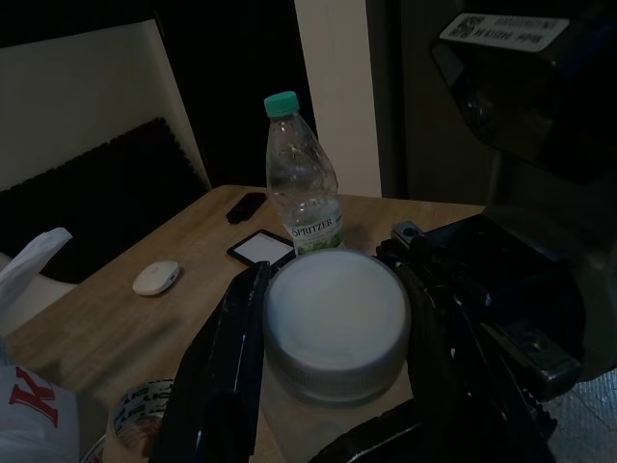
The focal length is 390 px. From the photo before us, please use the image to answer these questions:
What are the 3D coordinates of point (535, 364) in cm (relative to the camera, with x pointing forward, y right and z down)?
(10.0, 5.8, 3.5)

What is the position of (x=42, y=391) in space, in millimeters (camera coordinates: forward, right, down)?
(297, -205, 125)

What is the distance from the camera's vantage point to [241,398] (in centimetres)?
6.6

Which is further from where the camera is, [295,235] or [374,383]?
[295,235]

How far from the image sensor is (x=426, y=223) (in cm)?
51.7

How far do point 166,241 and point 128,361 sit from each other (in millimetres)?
234

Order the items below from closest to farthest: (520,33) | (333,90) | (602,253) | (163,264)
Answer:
1. (520,33)
2. (602,253)
3. (163,264)
4. (333,90)

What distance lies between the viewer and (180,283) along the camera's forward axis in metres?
0.51

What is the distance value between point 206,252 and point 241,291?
1.596 feet

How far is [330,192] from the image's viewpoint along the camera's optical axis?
15.22 inches

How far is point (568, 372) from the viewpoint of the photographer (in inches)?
3.83

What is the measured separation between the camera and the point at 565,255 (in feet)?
0.38

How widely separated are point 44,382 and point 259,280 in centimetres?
31.4

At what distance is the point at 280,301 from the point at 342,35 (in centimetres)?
77.5

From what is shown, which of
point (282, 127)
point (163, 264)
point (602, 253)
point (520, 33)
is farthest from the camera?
point (163, 264)

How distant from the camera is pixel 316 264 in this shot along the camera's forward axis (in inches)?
4.03

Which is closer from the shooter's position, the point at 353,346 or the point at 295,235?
the point at 353,346

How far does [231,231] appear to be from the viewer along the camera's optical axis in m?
0.60

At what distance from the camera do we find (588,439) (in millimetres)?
256

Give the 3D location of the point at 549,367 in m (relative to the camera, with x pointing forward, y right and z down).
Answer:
(0.098, 0.060, 0.035)

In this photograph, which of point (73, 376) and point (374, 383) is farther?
point (73, 376)

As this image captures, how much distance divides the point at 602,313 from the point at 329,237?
300 mm
